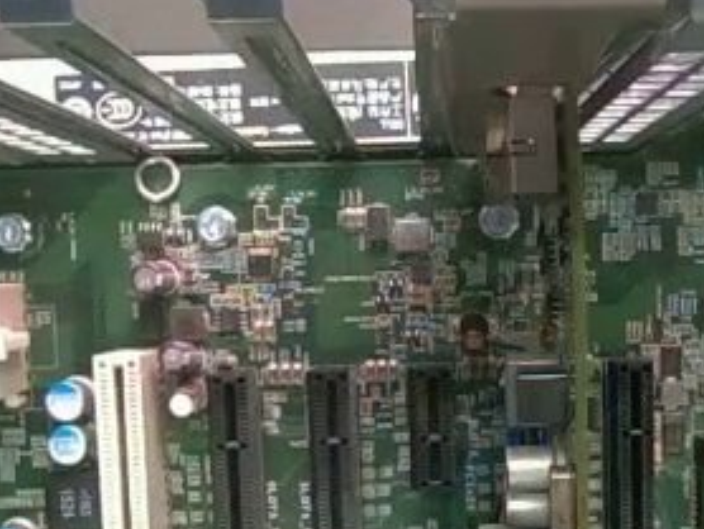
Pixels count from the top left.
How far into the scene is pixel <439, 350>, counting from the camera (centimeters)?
20.8 cm
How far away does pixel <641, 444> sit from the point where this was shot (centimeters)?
20.0 cm
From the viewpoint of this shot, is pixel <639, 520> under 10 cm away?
no
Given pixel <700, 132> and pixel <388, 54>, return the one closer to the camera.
pixel <388, 54>
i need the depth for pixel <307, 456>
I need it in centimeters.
21.0 cm
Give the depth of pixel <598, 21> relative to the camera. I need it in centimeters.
10.5 cm
